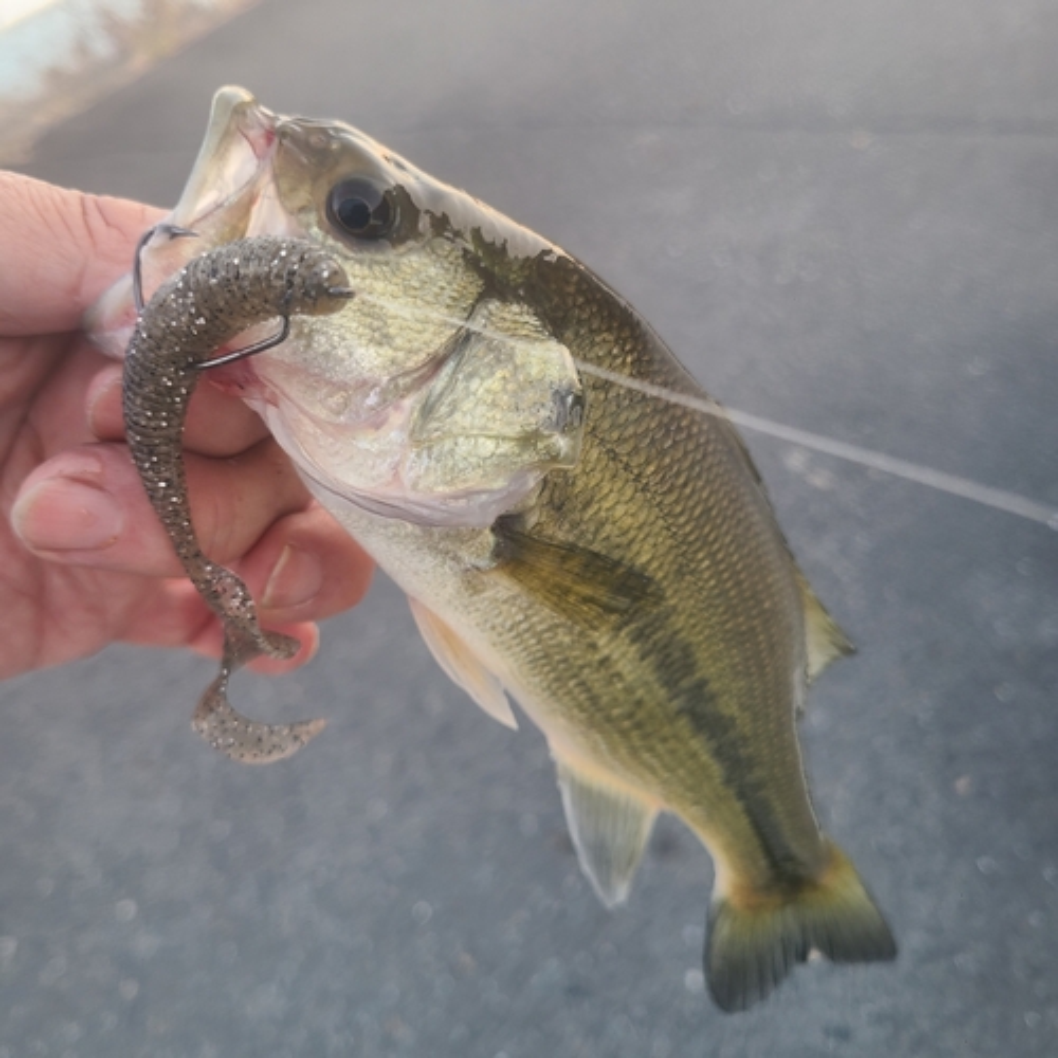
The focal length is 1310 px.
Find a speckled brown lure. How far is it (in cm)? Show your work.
Position in the image: (159, 430)
Endpoints: (219, 248), (223, 752)
Apparent span = sqrt((223 - 219)**2 + (752 - 248)**2) = 504 px
Actual span ~ 8.0 cm
Distance = focal length * actual span / apparent span = 1310 * 8.0 / 504 = 20.8 cm
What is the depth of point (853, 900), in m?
0.307
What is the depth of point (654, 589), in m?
0.265
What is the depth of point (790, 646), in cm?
29.1
